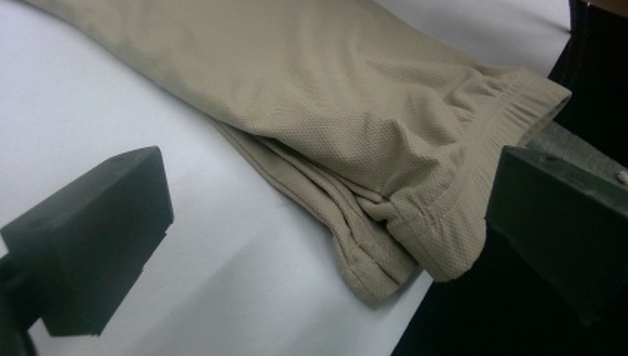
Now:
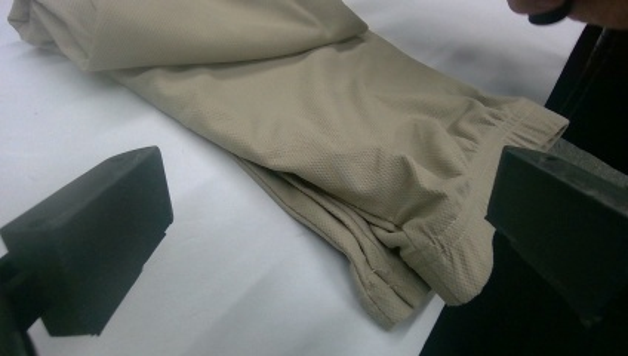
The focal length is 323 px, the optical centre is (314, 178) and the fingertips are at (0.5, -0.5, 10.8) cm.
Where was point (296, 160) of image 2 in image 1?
[277, 124]
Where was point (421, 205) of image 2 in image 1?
[411, 173]
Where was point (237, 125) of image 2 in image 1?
[215, 85]
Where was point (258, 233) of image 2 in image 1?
[235, 202]
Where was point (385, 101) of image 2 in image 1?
[377, 67]
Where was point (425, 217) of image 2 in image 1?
[415, 186]
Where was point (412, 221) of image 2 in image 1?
[400, 191]
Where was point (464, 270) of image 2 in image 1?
[454, 244]
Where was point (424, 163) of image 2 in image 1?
[416, 130]
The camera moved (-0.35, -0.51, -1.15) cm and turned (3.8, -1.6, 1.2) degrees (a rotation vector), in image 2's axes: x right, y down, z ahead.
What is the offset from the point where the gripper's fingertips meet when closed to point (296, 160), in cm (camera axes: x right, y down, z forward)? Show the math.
In image 1: (277, 124)
Lens distortion: small
Without the rotation = (277, 124) rotated by (-3.8, 1.6, -1.2) degrees = (286, 147)
Shift in y = 147 - 160 = -13 px
Pixels from centre = 147 - 178 = -31 px
Depth = (focal length * move down - pixels from centre * move ahead) / shift = (323 * (-0.51) - (-31) * (-1.15)) / (-13) = (-164.73 - 35.65) / (-13) = -200.38 / (-13) = 15.4 cm
Right of the camera = (x - centre x) * depth / focal length = (296 - 314) * 15.4 / 323 = -0.9 cm
Down from the camera = (y - centre y) * depth / focal length = (160 - 178) * 15.4 / 323 = -0.9 cm
Offset = (right, down, depth) - fingertips = (-0.9, -0.9, 15.4) - (0.5, -0.5, 10.8) = (-1.4, -0.4, 4.6) cm
Between the fingers? no
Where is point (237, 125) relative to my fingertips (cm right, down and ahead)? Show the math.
In image 1: (215, 85)
Lens distortion: small
Without the rotation = (215, 85) rotated by (-3.8, 1.6, -1.2) degrees = (225, 110)
Shift in y = 110 - 125 = -15 px
Pixels from centre = 110 - 178 = -68 px
Depth = (focal length * move down - pixels from centre * move ahead) / shift = (323 * (-0.51) - (-68) * (-1.15)) / (-15) = (-164.73 - 78.2) / (-15) = -242.93 / (-15) = 16.2 cm
Right of the camera = (x - centre x) * depth / focal length = (237 - 314) * 16.2 / 323 = -3.9 cm
Down from the camera = (y - centre y) * depth / focal length = (125 - 178) * 16.2 / 323 = -2.7 cm
Offset = (right, down, depth) - fingertips = (-3.9, -2.7, 16.2) - (0.5, -0.5, 10.8) = (-4.4, -2.2, 5.4) cm
Between the fingers? no
